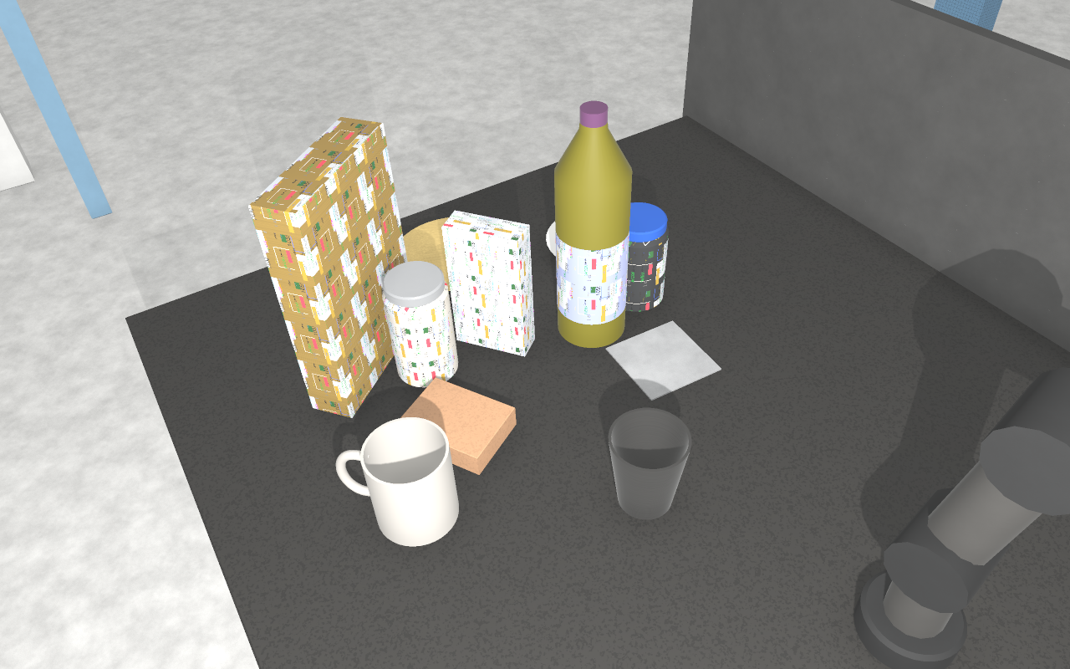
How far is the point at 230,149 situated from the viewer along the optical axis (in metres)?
2.84

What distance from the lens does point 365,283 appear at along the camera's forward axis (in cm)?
95.8

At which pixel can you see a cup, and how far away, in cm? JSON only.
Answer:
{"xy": [649, 450], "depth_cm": 88.8}

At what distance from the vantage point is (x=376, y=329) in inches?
39.64

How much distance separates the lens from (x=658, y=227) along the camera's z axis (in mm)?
1033

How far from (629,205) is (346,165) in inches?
12.42

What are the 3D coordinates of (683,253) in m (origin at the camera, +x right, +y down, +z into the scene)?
(0.214, -0.116, 1.205)

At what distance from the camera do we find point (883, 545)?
2.758 feet

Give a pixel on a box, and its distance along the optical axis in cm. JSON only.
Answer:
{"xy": [466, 421], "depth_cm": 94.3}

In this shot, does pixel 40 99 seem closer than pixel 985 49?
No

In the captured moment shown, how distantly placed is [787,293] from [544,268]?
13.18 inches

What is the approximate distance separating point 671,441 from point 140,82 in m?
3.11

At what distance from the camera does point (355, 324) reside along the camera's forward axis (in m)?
0.95

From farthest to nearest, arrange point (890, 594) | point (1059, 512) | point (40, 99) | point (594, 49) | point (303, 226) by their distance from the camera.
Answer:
point (594, 49) → point (40, 99) → point (303, 226) → point (890, 594) → point (1059, 512)

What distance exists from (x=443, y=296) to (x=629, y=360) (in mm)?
252

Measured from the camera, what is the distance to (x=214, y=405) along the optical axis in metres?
1.02

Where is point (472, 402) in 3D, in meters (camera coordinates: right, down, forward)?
(-0.072, 0.079, 0.964)

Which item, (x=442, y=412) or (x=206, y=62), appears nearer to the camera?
(x=442, y=412)

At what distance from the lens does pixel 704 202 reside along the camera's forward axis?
1.30 m
